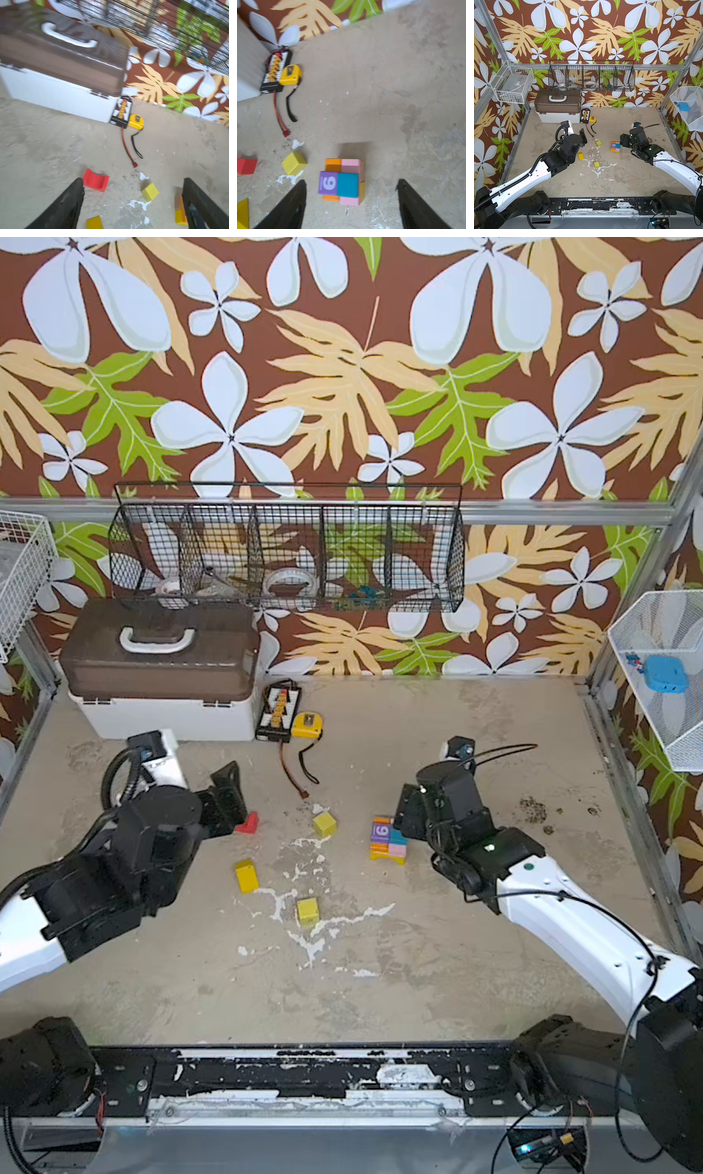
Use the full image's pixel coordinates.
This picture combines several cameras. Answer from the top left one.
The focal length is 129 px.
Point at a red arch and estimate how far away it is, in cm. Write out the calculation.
Location: (95, 180)
Edges: (83, 176), (107, 185)
Span in the image = √((107 − 83)² + (185 − 176)²) = 26 px
Physical span ≈ 6.2 cm
Depth = focal length × physical span ÷ span in the image = 129 × 6.2 ÷ 26 = 30.8 cm
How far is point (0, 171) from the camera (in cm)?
28.4
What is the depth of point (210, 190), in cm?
43.8
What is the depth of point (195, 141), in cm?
56.6
